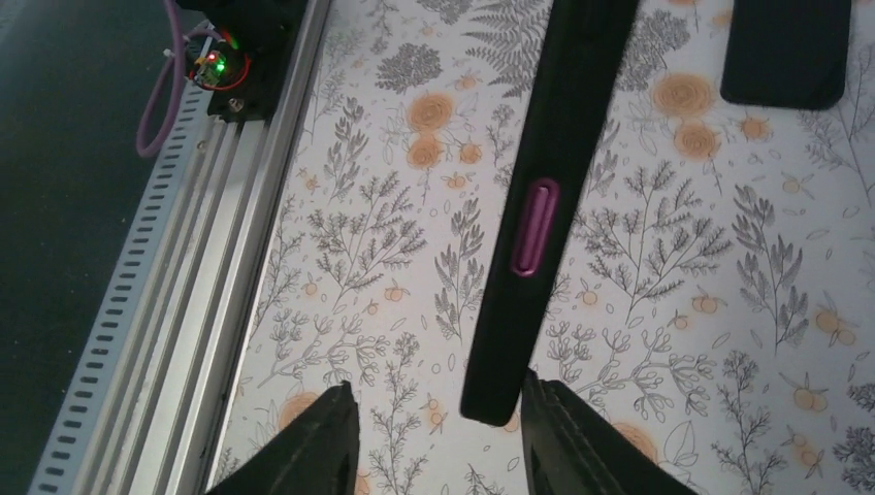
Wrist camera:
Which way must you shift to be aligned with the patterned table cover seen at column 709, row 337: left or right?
Right, no doubt.
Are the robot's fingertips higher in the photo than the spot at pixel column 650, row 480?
Yes.
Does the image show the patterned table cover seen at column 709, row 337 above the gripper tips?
Yes.
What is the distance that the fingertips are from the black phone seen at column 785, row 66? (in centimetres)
Around 36.4 centimetres to the black phone seen at column 785, row 66.
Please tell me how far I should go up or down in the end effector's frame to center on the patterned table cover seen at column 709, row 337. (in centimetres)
For the arm to point straight at the patterned table cover seen at column 709, row 337, its up/down shift in the end effector's frame is 8.8 centimetres down.
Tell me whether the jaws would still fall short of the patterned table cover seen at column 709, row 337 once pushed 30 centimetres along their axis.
No.
